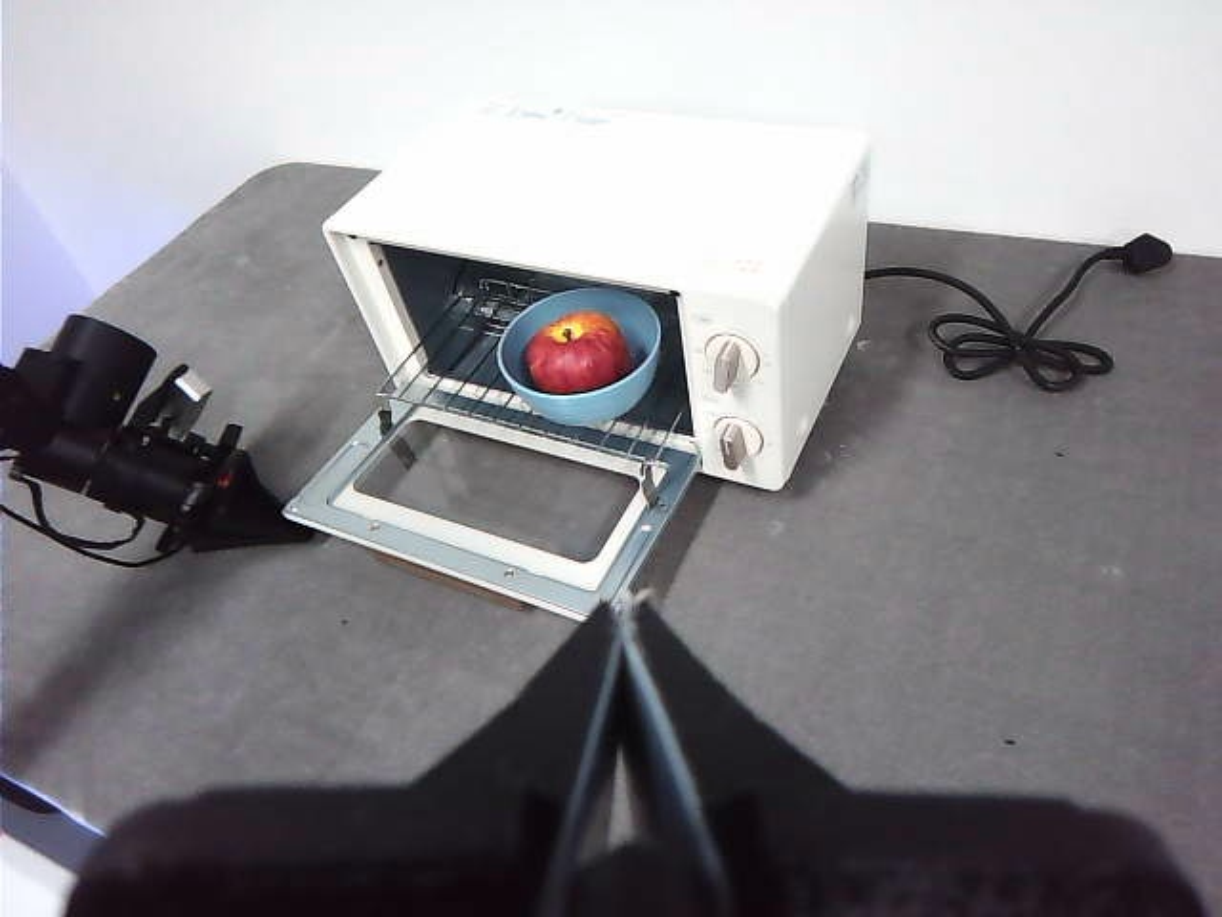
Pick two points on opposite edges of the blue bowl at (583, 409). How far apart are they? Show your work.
Real size ≈ 10.3 cm
Opposite edges: (578, 289), (578, 425)
Apparent size = 425 - 289 = 136 px
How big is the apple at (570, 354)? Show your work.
Real size ≈ 7.0 cm
Opposite edges: (527, 367), (622, 339)
Apparent size = sqrt((622 - 527)^2 + (367 - 339)^2) = 99 px
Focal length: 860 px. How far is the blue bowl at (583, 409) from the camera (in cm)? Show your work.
Distance = focal length * real size / apparent size = 860 * 10.3 / 136 = 65.1 cm
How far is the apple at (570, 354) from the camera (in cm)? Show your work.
Distance = focal length * real size / apparent size = 860 * 7.0 / 99 = 60.8 cm
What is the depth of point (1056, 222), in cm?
82.5
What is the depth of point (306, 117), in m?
1.08
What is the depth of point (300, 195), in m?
1.10
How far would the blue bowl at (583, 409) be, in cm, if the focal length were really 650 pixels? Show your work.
Distance = focal length * real size / apparent size = 650 * 10.3 / 136 = 49.2 cm
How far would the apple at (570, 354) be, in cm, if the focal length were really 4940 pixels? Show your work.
Distance = focal length * real size / apparent size = 4940 * 7.0 / 99 = 349.3 cm
